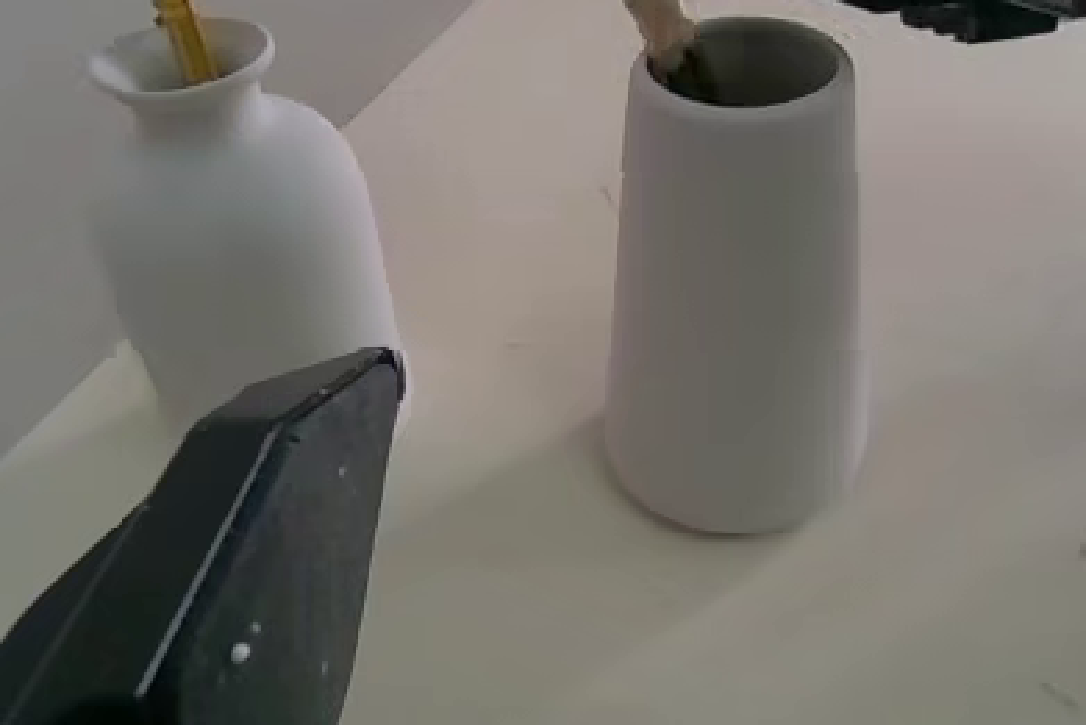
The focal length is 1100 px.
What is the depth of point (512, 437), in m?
0.359
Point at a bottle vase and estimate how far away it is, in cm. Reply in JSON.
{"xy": [237, 237], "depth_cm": 28.4}
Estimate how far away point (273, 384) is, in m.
0.090
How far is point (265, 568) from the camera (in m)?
0.069
